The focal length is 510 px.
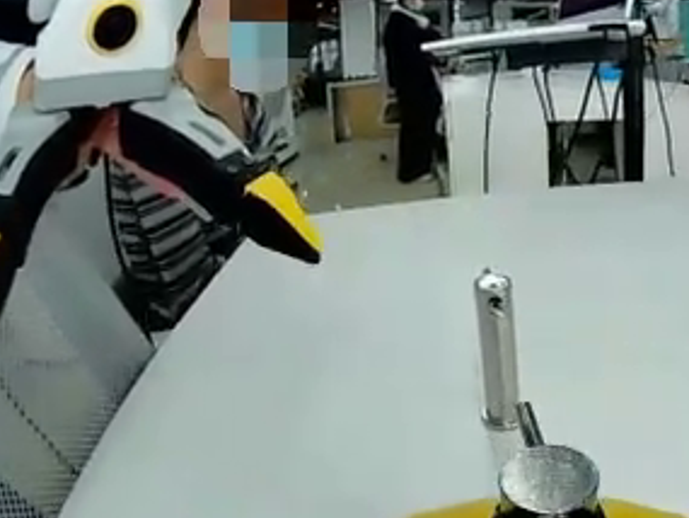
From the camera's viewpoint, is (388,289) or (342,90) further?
(342,90)

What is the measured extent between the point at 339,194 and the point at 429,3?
2408 millimetres

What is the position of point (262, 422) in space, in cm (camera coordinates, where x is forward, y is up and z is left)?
(23.0, -7.3, 4.2)

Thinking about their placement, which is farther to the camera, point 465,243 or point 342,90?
point 342,90

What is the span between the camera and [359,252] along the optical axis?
41.1cm

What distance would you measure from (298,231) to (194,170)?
2.51 inches

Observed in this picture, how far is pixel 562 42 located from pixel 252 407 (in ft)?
1.650

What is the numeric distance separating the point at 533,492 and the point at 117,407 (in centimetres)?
26.9

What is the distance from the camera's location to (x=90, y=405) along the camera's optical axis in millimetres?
269

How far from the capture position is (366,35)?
4.912 metres

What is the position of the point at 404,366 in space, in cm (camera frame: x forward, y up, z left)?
(24.9, -5.3, -2.9)

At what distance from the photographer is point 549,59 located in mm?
601

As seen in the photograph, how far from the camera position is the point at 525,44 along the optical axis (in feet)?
1.715

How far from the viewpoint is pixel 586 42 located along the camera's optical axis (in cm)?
51.3

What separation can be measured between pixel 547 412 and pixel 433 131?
3.502 meters

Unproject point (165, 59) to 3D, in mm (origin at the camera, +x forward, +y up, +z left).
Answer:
(234, 96, 96)

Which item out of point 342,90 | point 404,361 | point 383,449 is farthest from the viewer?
point 342,90

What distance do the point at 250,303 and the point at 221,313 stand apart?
0.022m

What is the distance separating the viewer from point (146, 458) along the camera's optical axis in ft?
0.716

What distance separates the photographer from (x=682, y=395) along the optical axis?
177 mm

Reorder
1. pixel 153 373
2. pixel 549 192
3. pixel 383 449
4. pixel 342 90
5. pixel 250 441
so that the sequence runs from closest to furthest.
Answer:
pixel 383 449 → pixel 250 441 → pixel 153 373 → pixel 549 192 → pixel 342 90

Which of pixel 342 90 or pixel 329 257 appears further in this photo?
pixel 342 90

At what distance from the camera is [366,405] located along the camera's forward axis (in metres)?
0.226
